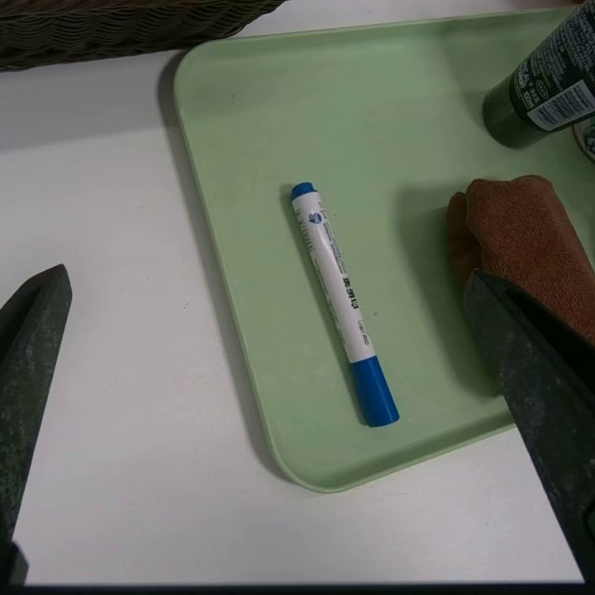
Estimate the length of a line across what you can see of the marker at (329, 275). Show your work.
Physical size ~ 14.4 cm
Endpoints: (296, 185), (385, 426)
Size in the image = sqrt((385 - 296)**2 + (426 - 185)**2) = 257 px
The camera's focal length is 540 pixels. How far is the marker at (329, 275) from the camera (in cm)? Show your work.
Depth = focal length * physical size / size in the image = 540 * 14.4 / 257 = 30.3 cm
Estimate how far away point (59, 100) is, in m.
0.302
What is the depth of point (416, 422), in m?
0.310
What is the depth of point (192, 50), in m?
0.311
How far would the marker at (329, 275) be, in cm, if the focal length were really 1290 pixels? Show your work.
Depth = focal length * physical size / size in the image = 1290 * 14.4 / 257 = 72.3 cm
